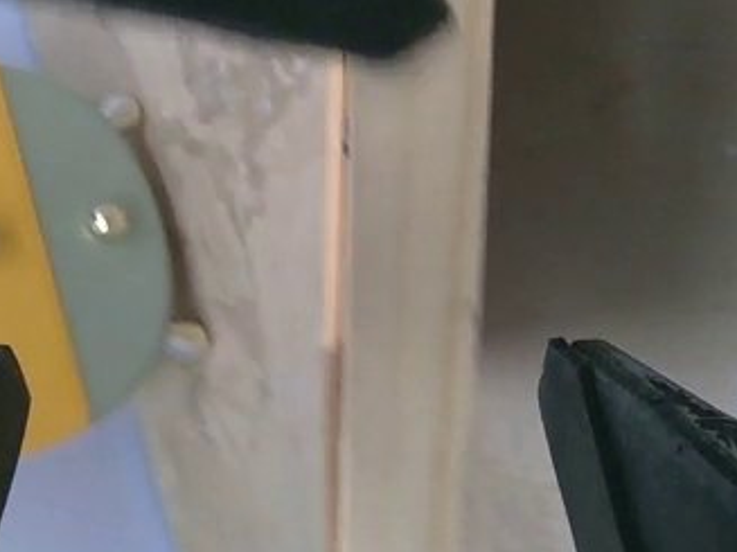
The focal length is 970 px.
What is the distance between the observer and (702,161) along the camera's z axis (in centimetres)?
35.3

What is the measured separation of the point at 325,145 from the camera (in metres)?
0.50

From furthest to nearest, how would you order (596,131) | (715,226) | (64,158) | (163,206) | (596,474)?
1. (163,206)
2. (64,158)
3. (596,131)
4. (715,226)
5. (596,474)

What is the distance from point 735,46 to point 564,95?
0.239 ft

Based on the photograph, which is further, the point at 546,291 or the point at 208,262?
the point at 208,262

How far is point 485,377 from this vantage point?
0.45 metres

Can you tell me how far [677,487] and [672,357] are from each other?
284 mm

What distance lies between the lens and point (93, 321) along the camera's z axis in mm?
543

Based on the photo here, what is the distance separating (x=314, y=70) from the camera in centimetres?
49.6

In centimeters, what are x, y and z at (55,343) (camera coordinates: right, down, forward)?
(-17.1, 3.6, 52.5)

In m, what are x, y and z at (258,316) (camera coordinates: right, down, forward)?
(-0.065, 0.023, 0.566)

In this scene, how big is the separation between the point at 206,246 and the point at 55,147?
107 millimetres

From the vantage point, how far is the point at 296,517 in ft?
1.87

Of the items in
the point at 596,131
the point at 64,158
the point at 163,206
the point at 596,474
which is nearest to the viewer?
the point at 596,474

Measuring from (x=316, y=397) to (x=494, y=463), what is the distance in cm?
12.3

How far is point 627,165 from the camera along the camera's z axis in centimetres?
37.6

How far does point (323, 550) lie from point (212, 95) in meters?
0.27

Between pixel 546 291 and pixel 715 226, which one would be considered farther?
pixel 546 291

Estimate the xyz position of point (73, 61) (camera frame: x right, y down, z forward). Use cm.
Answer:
(-21.2, -15.3, 67.7)

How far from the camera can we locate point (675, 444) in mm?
106

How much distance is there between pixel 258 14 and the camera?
0.429 ft

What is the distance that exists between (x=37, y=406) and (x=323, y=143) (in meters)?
0.21

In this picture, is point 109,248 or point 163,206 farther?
point 163,206
